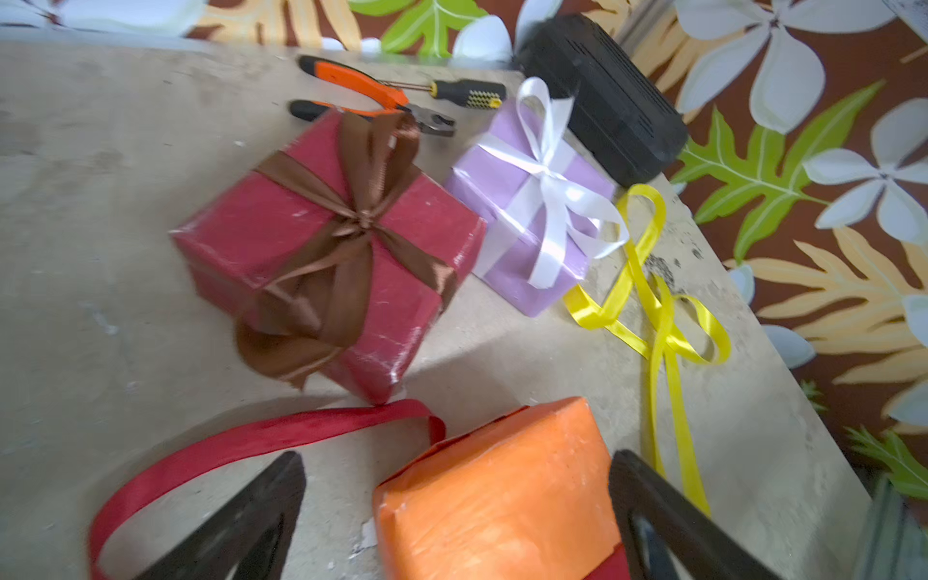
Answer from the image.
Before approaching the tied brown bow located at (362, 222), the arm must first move 5.8cm to the left and 3.4cm up.
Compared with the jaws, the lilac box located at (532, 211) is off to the right.
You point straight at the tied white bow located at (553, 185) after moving 7.4cm to the right and 3.8cm up.
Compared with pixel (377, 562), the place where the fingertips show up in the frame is higher.
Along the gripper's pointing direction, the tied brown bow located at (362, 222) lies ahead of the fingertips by 12.3cm.
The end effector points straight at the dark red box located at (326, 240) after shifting 7.4cm to the left and 2.9cm up.
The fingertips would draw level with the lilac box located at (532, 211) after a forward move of 18.9cm.
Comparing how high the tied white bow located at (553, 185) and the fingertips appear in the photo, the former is higher.
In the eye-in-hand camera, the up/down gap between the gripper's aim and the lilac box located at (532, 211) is 2.3cm up.
